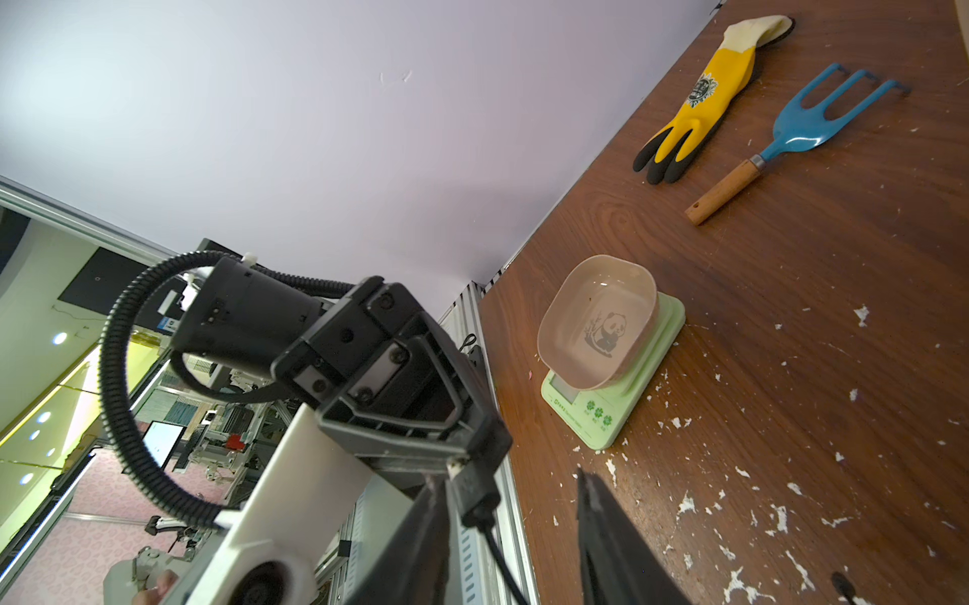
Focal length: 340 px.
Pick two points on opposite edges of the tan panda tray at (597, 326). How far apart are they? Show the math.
Actual span ≈ 14.5 cm
Opposite edges: (564, 381), (634, 263)
Span in the image = √((634 − 564)² + (381 − 263)²) = 137 px
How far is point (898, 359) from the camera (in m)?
0.24
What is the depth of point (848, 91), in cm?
32.6
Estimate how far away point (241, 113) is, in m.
0.55
